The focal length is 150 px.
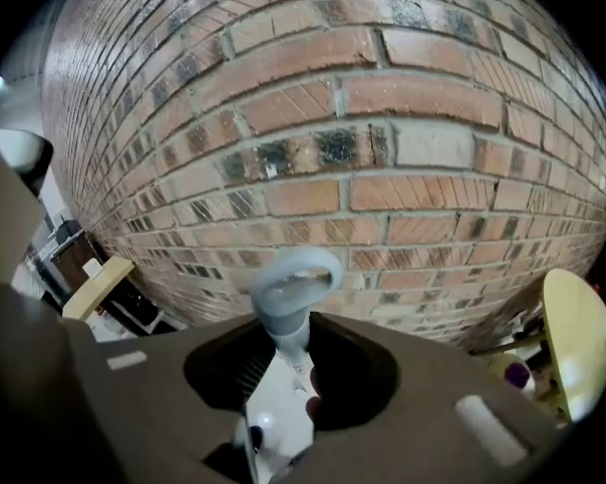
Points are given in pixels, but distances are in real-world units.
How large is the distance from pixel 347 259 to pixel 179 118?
36.7cm

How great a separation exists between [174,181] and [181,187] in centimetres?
2.1

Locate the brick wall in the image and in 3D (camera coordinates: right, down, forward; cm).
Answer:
(400, 124), at (11.1, -13.2, 12.8)

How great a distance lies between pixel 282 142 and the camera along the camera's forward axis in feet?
0.55

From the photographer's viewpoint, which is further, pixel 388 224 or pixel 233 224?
pixel 233 224

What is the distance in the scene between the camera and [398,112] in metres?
0.12

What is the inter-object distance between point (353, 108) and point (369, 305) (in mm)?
368

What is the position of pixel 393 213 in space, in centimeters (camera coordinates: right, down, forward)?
(12.8, -3.9, 19.3)

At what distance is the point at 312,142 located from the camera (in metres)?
0.16

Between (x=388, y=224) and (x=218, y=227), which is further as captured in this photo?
(x=218, y=227)

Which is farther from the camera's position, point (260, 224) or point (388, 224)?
point (260, 224)

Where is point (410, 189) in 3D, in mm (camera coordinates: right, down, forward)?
(141, -67, 169)

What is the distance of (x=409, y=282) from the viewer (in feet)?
0.86

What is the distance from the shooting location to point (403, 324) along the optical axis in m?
0.36

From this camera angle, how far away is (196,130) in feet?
0.55

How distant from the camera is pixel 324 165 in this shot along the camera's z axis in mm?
176

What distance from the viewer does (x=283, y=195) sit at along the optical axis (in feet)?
0.69

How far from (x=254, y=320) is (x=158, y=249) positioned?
553mm

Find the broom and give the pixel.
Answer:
(295, 283)
